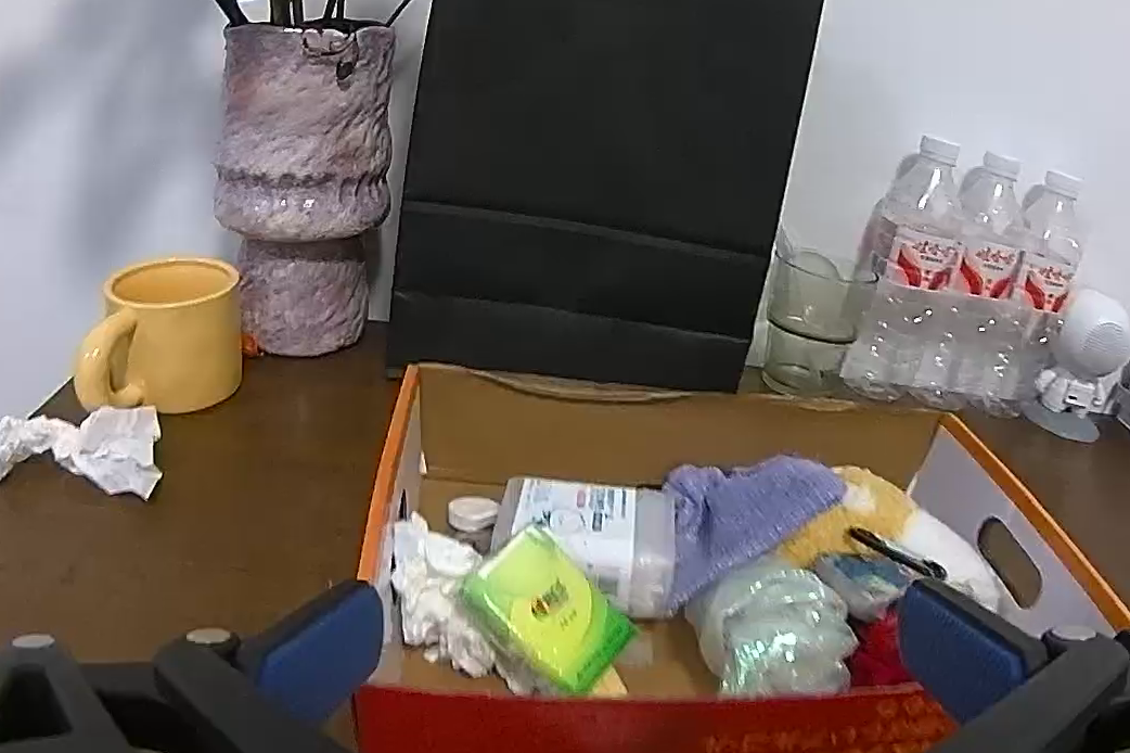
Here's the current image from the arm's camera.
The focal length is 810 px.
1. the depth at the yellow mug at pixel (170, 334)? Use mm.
~444 millimeters
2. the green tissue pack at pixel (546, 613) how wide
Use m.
~0.065 meters
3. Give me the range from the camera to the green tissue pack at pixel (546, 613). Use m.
~0.313 meters
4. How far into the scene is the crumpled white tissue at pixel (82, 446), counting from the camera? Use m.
~0.389 meters
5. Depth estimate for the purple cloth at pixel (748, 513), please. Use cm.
~38.5 centimeters
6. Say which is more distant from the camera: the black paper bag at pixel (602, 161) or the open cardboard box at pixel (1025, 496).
the black paper bag
